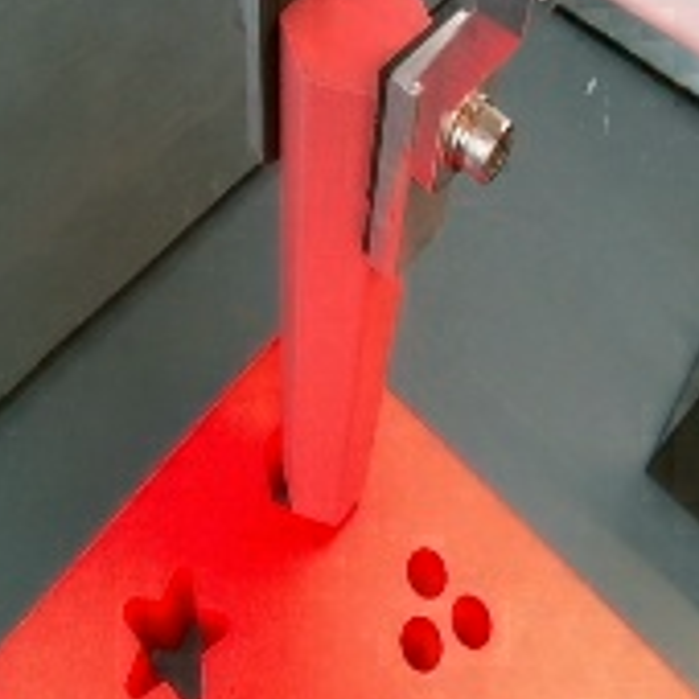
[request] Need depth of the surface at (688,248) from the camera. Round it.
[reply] 41 centimeters
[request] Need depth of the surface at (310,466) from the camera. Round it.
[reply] 22 centimeters
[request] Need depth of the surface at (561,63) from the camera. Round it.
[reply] 48 centimeters
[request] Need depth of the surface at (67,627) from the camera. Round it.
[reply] 22 centimeters
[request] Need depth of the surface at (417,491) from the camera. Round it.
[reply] 26 centimeters
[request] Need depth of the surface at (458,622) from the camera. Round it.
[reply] 25 centimeters
